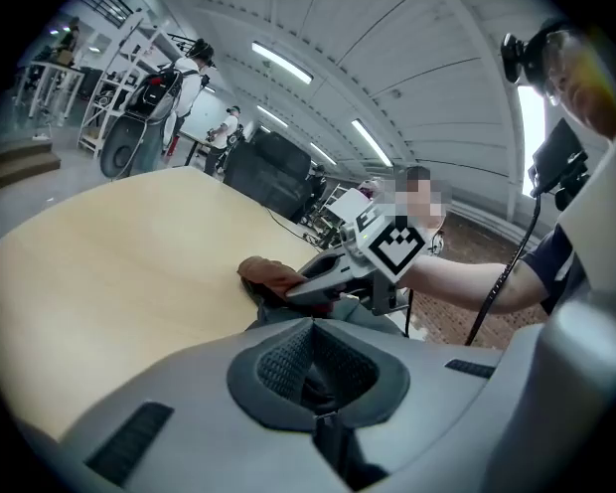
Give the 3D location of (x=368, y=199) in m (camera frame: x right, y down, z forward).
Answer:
(0.312, -0.247, 0.731)

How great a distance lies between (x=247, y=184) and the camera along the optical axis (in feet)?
2.532

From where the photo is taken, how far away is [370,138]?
225.7 cm

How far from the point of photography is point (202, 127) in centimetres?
321.4

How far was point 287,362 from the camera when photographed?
7.5cm

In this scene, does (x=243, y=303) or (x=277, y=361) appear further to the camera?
(x=243, y=303)

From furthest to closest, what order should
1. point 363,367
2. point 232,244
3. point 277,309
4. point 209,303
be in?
1. point 232,244
2. point 277,309
3. point 209,303
4. point 363,367

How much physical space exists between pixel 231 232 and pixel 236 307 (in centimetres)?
22.8

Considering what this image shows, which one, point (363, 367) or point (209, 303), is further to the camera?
point (209, 303)

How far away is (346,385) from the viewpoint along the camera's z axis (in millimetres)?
67

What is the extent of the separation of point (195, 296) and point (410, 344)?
0.231 metres

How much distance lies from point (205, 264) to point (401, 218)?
286 mm

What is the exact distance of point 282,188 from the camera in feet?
2.712

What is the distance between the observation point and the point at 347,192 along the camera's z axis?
0.756m

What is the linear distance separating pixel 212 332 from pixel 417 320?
302.4cm

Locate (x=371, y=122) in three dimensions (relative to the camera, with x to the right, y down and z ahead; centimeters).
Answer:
(108.5, -215.3, 205.0)

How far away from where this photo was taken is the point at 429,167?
7.223 ft

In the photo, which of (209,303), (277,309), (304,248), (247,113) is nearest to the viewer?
(209,303)

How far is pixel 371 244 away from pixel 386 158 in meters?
3.247

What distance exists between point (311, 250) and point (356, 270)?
499mm

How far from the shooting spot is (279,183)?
2.668 feet

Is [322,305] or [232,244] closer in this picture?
[322,305]

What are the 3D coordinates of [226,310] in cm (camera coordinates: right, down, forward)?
(-11.3, 8.8, 18.4)
